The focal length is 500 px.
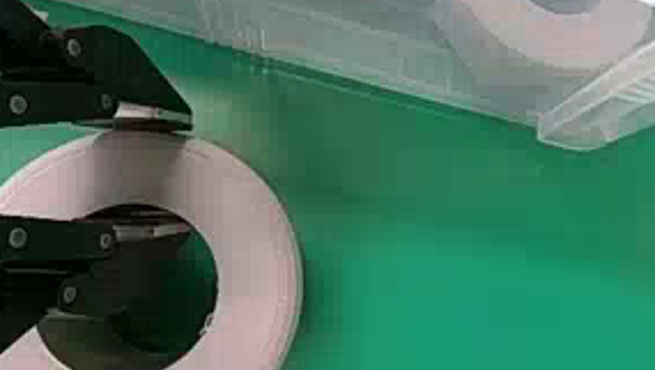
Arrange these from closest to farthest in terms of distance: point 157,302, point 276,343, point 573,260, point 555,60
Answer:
point 276,343 → point 555,60 → point 157,302 → point 573,260

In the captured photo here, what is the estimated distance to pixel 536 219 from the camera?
23.2cm

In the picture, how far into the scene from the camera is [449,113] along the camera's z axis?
0.787ft

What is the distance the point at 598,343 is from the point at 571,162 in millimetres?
89

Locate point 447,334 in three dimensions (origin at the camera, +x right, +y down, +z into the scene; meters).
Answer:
(0.053, 0.066, 0.216)

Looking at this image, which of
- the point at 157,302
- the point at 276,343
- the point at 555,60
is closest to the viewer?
the point at 276,343

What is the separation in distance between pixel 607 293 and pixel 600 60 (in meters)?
0.122

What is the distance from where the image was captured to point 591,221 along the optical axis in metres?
0.234

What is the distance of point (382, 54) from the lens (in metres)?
0.206

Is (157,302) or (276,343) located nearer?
(276,343)

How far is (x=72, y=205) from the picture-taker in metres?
0.161

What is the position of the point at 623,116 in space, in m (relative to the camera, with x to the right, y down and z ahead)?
(0.127, -0.030, 0.198)

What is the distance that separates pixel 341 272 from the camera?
21.9 cm

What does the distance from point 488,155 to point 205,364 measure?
6.21 inches

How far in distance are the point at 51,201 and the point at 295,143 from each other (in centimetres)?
10.0

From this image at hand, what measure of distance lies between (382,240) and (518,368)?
8.4cm

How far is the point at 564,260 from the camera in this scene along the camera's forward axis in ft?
0.749

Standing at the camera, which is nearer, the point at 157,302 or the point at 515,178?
the point at 157,302

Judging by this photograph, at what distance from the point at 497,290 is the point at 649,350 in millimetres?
82

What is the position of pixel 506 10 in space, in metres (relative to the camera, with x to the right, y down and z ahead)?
(0.058, -0.057, 0.154)

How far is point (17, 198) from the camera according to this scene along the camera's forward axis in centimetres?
16.1

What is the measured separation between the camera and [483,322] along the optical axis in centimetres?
21.8
